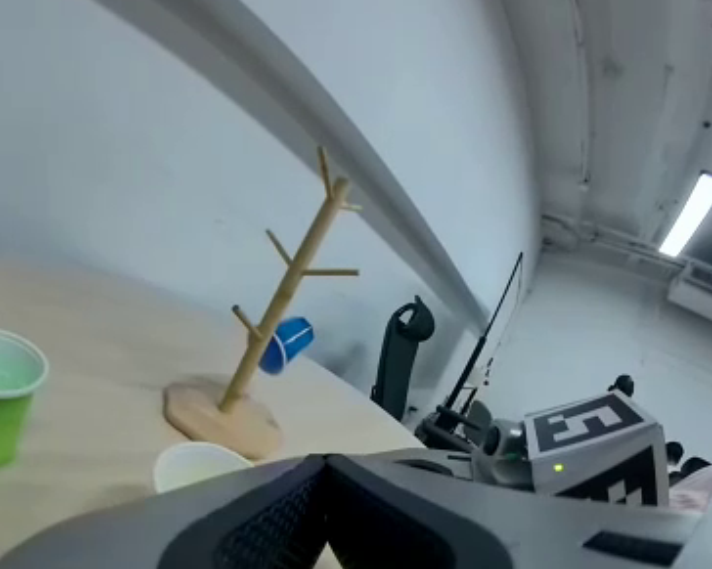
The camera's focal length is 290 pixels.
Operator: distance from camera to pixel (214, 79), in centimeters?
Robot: ~69.5 centimeters
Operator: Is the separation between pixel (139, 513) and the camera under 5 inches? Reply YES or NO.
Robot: YES
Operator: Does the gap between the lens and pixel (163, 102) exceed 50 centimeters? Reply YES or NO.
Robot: YES
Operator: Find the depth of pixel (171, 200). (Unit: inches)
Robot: ~28.5 inches
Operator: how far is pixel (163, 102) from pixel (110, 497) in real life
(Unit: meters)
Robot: ~0.867 meters
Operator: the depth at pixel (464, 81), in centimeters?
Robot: ~133.0 centimeters
